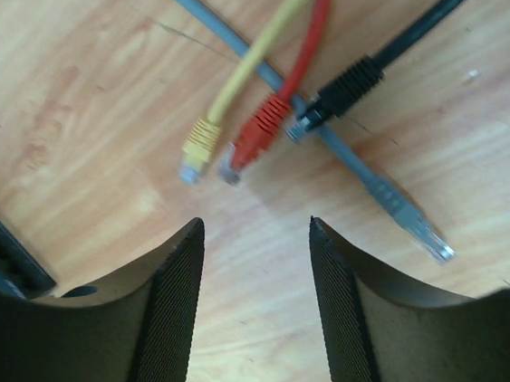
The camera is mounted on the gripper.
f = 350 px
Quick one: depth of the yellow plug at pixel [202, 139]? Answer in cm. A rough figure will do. 17 centimeters
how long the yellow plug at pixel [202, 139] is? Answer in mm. 32 millimeters
